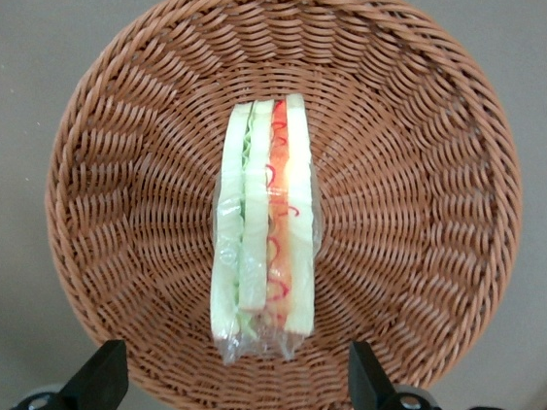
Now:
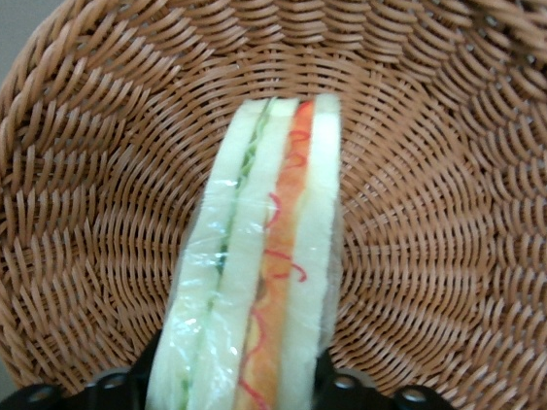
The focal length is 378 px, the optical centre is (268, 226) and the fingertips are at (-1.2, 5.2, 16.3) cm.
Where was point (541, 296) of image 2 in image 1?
[462, 212]
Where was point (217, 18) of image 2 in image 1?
[198, 53]
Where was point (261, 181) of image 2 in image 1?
[259, 157]
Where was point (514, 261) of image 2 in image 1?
[443, 192]
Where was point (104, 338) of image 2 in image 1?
[149, 303]
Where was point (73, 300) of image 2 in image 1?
[123, 275]
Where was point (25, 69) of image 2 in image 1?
[75, 109]
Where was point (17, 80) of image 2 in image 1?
[69, 117]
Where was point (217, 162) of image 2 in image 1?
[225, 149]
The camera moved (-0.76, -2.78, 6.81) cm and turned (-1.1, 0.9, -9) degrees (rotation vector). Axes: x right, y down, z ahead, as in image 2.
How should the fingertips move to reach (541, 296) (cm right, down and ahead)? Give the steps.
Match in image 1: (462, 212)
Lens distortion: small
Without the rotation = (462, 212) rotated by (1.1, -0.9, 9) degrees = (455, 235)
Shift in x = 455 − 541 = -86 px
Pixels from centre = 455 − 268 = 187 px
Depth = (focal length × move right − pixels from centre × move ahead) / shift = (378 × (-0.76) − 187 × 6.81) / (-86) = (-287.28 − 1273.47) / (-86) = -1560.75 / (-86) = 18.1 cm
Right of the camera = (x − centre x) × depth / focal length = (541 − 268) × 18.1 / 378 = 13.1 cm
Down from the camera = (y − centre y) × depth / focal length = (296 − 226) × 18.1 / 378 = 3.4 cm
Offset = (right, down, depth) − fingertips = (13.1, 3.4, 18.1) − (-1.2, 5.2, 16.3) = (14.3, -1.8, 1.8) cm
Between the fingers? no
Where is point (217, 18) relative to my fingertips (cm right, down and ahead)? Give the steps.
Match in image 1: (198, 53)
Lens distortion: small
Without the rotation = (198, 53) rotated by (1.1, -0.9, 9) degrees = (220, 34)
Shift in y = 34 − 18 = 16 px
Pixels from centre = 34 − 226 = -192 px
Depth = (focal length × move down − pixels from centre × move ahead) / shift = (378 × (-2.78) − (-192) × 6.81) / 16 = (-1050.84 − (-1307.52)) / 16 = 256.68 / 16 = 16.0 cm
Right of the camera = (x − centre x) × depth / focal length = (217 − 268) × 16.0 / 378 = -2.2 cm
Down from the camera = (y − centre y) × depth / focal length = (18 − 226) × 16.0 / 378 = -8.8 cm
Offset = (right, down, depth) − fingertips = (-2.2, -8.8, 16.0) − (-1.2, 5.2, 16.3) = (-1.0, -14.0, -0.3) cm
Between the fingers? no
